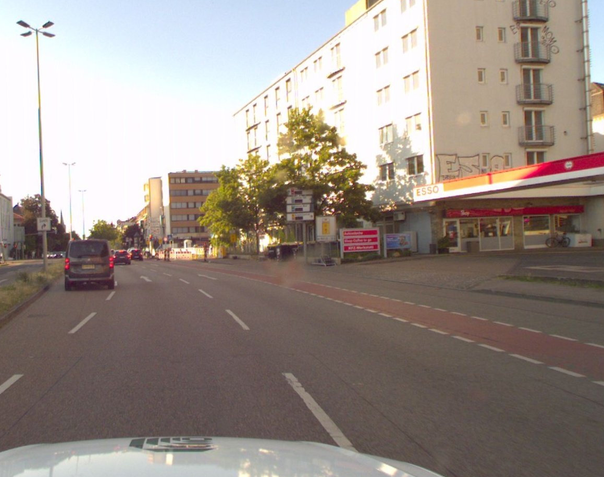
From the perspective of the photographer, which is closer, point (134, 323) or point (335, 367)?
point (335, 367)

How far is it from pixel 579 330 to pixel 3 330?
9837mm

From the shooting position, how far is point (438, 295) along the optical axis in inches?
625

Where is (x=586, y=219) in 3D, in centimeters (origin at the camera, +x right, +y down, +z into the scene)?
(1835, -125, 4118)

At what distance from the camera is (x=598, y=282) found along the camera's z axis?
1612 centimetres

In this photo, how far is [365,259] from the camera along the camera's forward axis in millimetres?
33385

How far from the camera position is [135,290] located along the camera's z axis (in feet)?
56.1

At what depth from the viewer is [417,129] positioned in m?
37.3

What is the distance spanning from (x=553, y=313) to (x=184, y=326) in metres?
7.50

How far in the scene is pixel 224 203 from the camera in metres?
49.0

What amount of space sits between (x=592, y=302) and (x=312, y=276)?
1242 cm

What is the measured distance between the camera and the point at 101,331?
8467mm

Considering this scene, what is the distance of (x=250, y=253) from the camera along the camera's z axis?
49389 mm

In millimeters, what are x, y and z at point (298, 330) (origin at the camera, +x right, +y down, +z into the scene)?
(-145, 1588, 9124)

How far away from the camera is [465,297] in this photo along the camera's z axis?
15.2 meters

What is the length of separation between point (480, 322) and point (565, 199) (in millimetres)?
33072

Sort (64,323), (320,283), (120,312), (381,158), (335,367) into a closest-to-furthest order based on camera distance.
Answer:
1. (335,367)
2. (64,323)
3. (120,312)
4. (320,283)
5. (381,158)

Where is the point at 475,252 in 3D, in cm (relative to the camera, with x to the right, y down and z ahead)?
(1004, 91, 3551)

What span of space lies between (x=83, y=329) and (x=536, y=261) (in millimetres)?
23232

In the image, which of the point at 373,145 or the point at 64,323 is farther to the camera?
the point at 373,145

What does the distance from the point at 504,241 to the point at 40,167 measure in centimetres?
3006

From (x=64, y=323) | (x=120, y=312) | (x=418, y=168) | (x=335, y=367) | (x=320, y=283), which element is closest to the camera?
(x=335, y=367)

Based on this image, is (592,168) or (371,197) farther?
(371,197)
